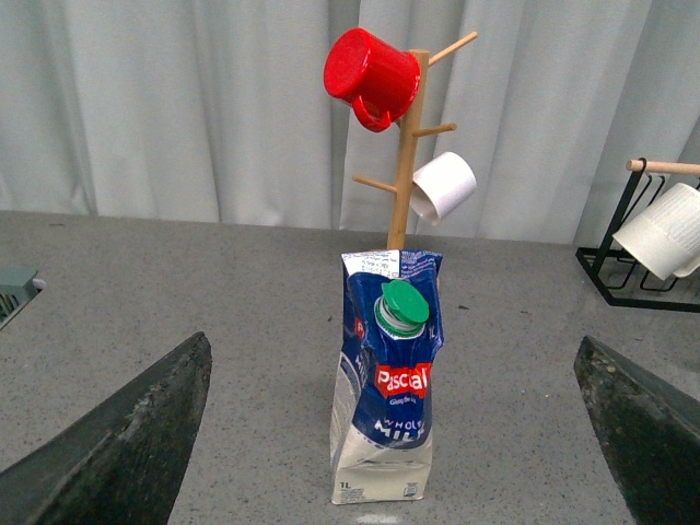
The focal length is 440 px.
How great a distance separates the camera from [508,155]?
64.8 cm

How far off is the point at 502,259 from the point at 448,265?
9.0 centimetres

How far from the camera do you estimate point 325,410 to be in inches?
16.49

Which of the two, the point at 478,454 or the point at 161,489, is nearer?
the point at 161,489

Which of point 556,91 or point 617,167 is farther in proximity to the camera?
point 617,167

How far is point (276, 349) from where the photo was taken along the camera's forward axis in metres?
0.482

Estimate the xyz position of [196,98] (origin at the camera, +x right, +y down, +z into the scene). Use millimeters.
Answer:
(-216, -240, 611)

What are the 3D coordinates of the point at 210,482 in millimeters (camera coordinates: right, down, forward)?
(-113, 173, 352)

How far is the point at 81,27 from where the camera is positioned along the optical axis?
0.562 meters

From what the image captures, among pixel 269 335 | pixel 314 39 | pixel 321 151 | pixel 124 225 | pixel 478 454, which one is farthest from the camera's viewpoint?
pixel 124 225

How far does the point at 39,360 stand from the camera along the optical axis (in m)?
0.450

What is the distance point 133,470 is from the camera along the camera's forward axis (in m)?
0.070

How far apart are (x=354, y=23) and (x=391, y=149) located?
0.168 m

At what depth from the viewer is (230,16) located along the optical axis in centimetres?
56.1

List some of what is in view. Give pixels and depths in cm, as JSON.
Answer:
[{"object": "red cup", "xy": [372, 74], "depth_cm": 40.1}]

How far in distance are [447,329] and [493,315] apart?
0.236 ft

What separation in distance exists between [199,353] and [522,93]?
630 mm

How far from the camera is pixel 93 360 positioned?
454 mm
